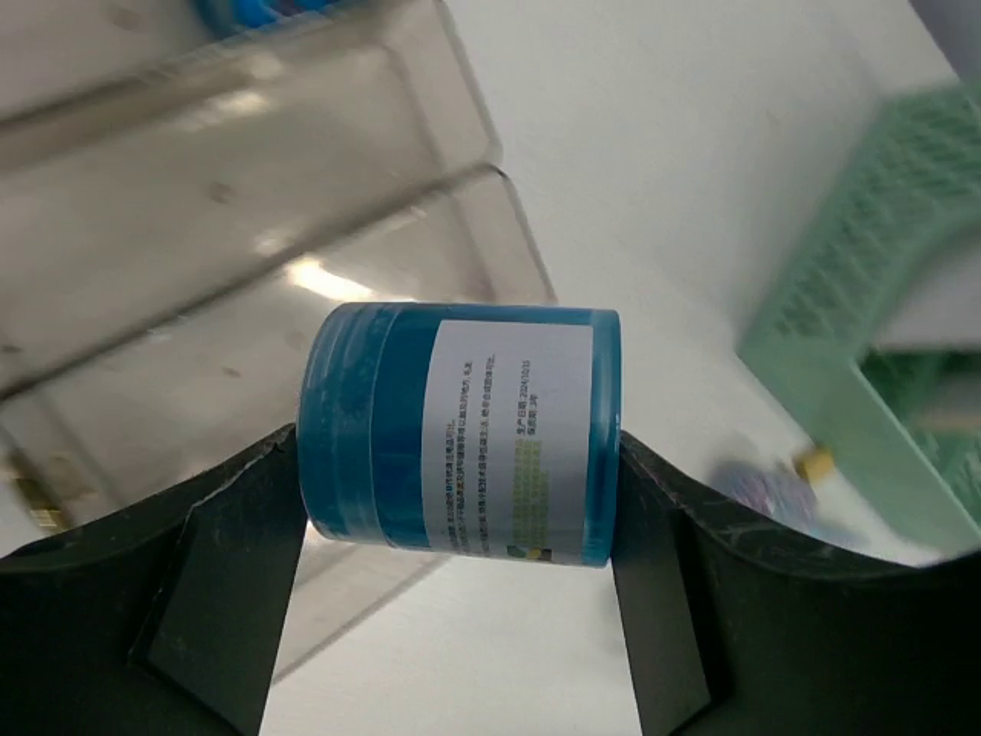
How wide is the blue jar seen at [457, 425] from the gripper's point of view in centimetres? -> 6.8 cm
How far is the blue jar seen at [457, 425] from me, looking through this camera in centimetres? -> 12.1 cm
